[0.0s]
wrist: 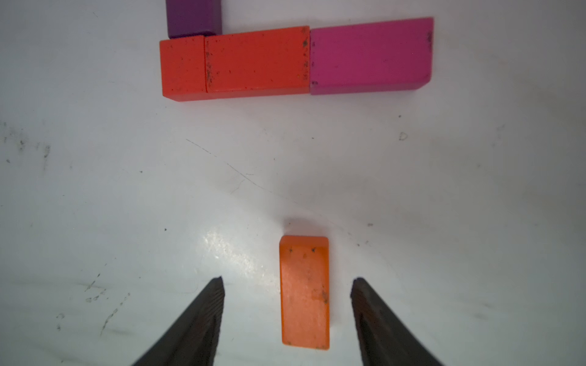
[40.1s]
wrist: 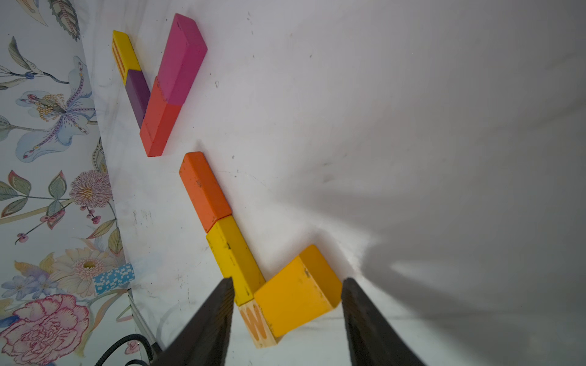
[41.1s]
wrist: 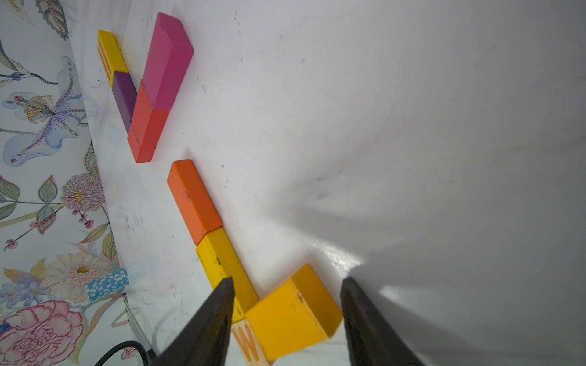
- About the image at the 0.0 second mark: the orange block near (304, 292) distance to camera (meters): 0.12
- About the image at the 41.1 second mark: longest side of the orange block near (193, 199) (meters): 0.06
